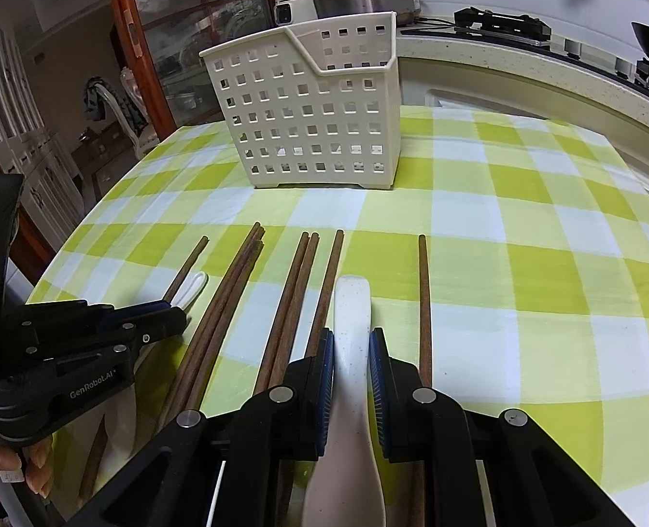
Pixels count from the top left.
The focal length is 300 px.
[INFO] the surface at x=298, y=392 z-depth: 8 cm
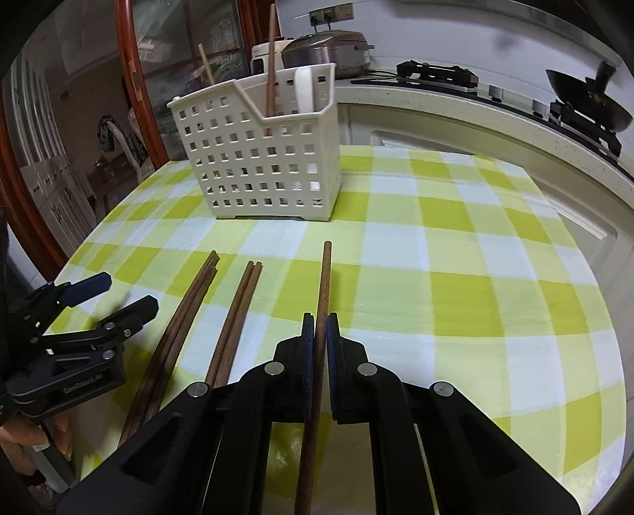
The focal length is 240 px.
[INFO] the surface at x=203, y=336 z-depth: 16 cm
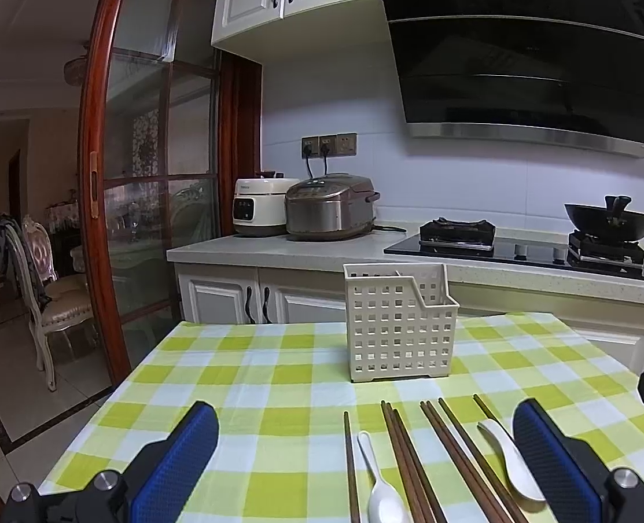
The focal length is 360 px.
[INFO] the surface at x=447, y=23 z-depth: 90 cm
